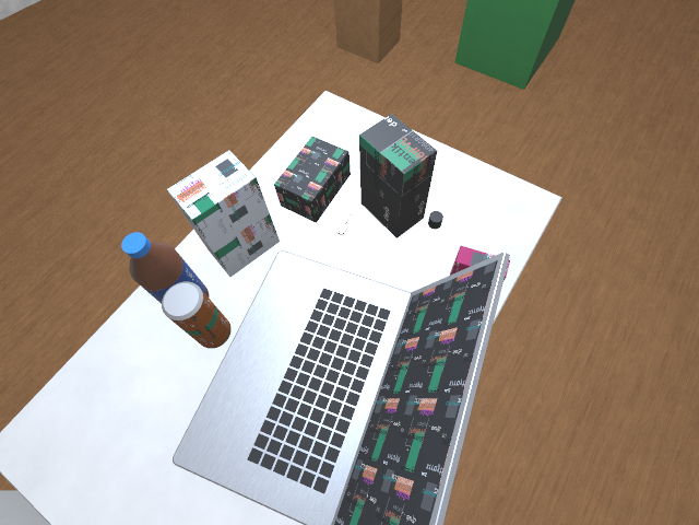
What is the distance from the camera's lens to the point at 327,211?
759 mm

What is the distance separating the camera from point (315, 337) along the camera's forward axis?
64.2cm

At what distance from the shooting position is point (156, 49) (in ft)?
7.36

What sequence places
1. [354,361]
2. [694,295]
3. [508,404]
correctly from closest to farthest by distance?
[354,361] < [508,404] < [694,295]

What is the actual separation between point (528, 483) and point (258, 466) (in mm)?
1031

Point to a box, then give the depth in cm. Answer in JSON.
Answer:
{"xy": [226, 211], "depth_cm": 58.8}

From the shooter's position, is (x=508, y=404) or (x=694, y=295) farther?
(x=694, y=295)

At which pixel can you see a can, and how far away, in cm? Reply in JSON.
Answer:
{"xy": [196, 314], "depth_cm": 54.4}

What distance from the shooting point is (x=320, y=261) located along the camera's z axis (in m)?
0.71

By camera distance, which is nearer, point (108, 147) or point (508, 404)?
point (508, 404)

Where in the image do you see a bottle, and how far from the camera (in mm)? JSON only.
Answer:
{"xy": [157, 266], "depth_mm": 557}

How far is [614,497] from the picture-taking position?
1248 mm

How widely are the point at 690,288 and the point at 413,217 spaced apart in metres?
1.38

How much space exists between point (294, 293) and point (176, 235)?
121.2 cm

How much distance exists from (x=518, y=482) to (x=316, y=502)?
3.189ft

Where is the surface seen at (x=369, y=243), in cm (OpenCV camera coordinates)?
(3.4, -3.2, 72.6)

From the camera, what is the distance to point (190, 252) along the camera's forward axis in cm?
73.3

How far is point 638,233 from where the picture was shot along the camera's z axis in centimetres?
163.6

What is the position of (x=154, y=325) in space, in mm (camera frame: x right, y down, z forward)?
(-305, 98, 675)

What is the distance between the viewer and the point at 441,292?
22.58 inches
